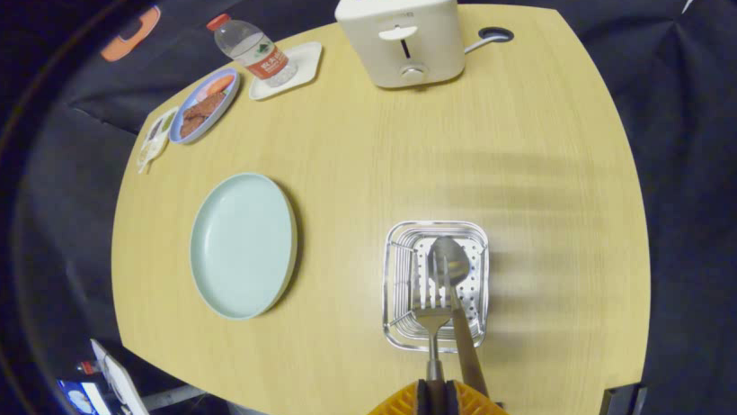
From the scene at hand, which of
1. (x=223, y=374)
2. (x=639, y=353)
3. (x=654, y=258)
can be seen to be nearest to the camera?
(x=639, y=353)

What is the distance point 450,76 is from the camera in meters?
0.33

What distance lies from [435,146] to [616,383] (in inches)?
16.13

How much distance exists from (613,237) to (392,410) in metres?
0.32

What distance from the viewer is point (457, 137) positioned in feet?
1.08

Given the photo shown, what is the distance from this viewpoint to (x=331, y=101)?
1.328ft

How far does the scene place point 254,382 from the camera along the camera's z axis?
333 mm

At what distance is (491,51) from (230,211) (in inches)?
18.41

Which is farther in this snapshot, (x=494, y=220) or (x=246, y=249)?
(x=246, y=249)

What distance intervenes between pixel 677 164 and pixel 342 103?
2.049 ft

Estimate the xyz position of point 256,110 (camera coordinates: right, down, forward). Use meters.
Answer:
(-0.207, -0.201, 0.457)

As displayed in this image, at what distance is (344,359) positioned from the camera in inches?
11.84

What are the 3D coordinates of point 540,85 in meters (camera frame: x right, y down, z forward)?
(0.216, -0.210, 0.319)

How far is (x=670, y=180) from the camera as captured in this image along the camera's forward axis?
1.015ft

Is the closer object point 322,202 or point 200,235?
point 322,202

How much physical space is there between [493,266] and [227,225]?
1.205 ft

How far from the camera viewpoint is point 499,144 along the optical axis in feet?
1.02

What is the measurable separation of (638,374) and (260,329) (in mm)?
513

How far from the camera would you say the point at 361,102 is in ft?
1.27

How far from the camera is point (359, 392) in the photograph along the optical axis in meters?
0.28

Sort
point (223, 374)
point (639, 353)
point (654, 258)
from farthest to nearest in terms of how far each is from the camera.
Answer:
point (223, 374) > point (654, 258) > point (639, 353)

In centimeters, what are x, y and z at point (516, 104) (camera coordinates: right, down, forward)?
(17.7, -16.3, 32.0)

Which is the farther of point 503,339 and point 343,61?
point 343,61
